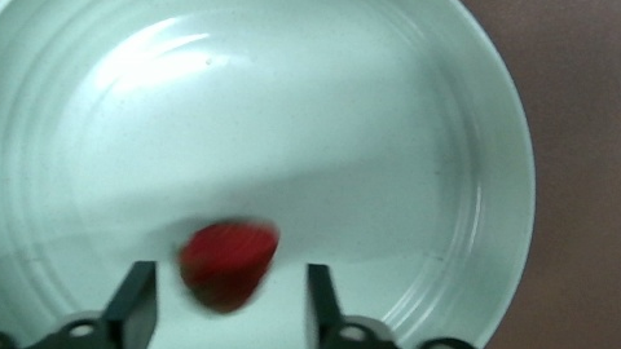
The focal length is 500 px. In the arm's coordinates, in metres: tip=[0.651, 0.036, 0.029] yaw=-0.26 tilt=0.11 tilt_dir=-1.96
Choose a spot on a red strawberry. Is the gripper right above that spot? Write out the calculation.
Red strawberry: pixel (228, 263)
Where the gripper would land: (232, 287)
Error right in the image ≈ -0.001 m
Error up in the image ≈ 0.009 m
Image right, in the arm's axes = (cos(yaw), sin(yaw)) = (cos(-0.26), sin(-0.26)) = (0.966, -0.257)
Image up, in the arm's axes = (-sin(yaw), cos(yaw)) = (0.257, 0.966)
Move = error right × image right + error up × image up = -0.001 × (0.966, -0.257) + 0.009 × (0.257, 0.966) = (0.001, 0.009) m
Goal = tip + move = (0.651, 0.036) + (0.001, 0.009) = (0.652, 0.045) m
Length of the move = √(0.001² + 0.009²) = 0.009 m
Lined up (within 0.02 m)? 0.009 < 0.02, so yes
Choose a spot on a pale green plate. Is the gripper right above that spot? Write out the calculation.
Pale green plate: pixel (25, 62)
Where the gripper would land: (232, 287)
Error right in the image ≈ -0.066 m
Error up in the image ≈ 0.081 m
Image right, in the arm's axes = (cos(yaw), sin(yaw)) = (cos(-0.26), sin(-0.26)) = (0.966, -0.257)
Image up, in the arm's axes = (-sin(yaw), cos(yaw)) = (0.257, 0.966)
Move = error right × image right + error up × image up = -0.066 × (0.966, -0.257) + 0.081 × (0.257, 0.966) = (-0.043, 0.095) m
Goal = tip + move = (0.651, 0.036) + (-0.043, 0.095) = (0.608, 0.131) m
Length of the move = √((-0.043)² + 0.095²) = 0.104 m
Lined up (within 0.02 m)? 0.104 ≥ 0.02, so no
